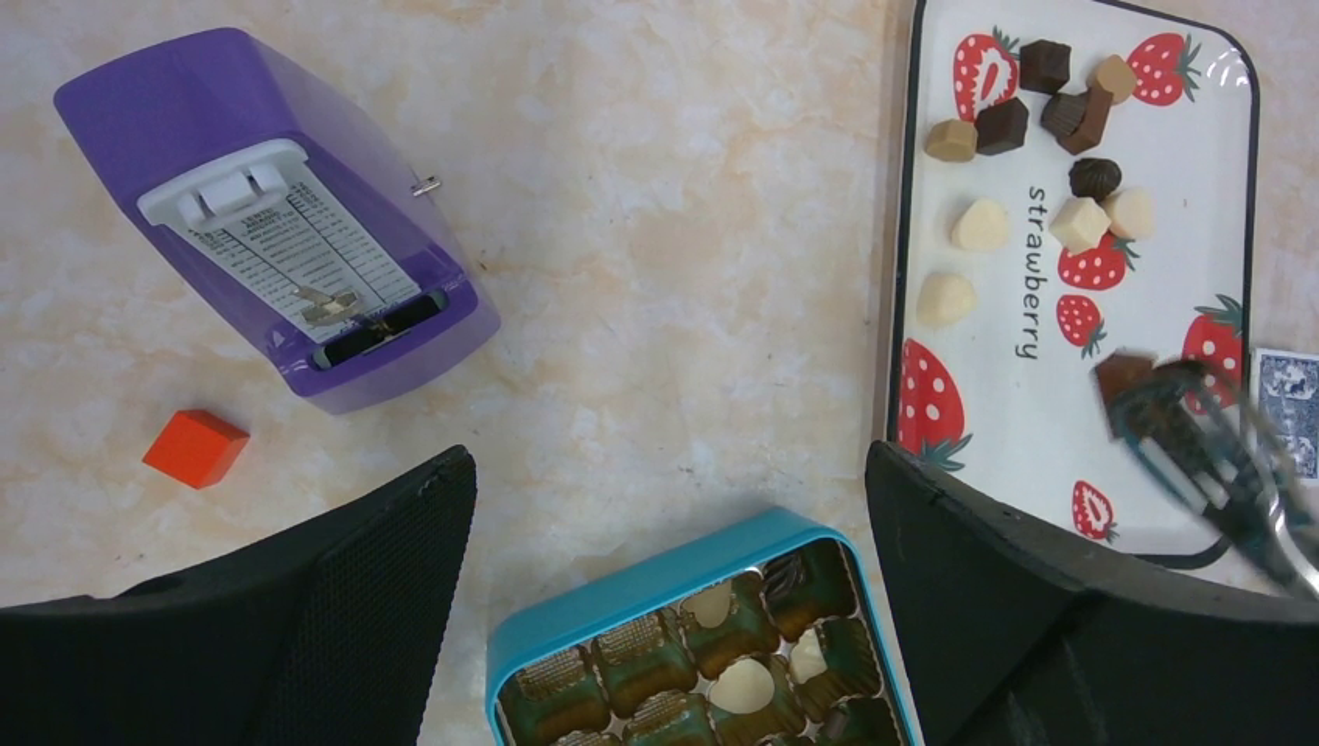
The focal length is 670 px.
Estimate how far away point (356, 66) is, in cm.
32.4
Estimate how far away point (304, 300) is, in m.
0.21
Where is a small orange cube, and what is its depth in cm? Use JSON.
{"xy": [199, 443], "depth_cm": 28.2}
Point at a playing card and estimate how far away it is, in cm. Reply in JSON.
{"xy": [1284, 379], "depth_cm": 44.4}
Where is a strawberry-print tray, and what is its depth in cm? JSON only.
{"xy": [996, 412], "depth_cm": 40.6}
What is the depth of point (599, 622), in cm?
29.3
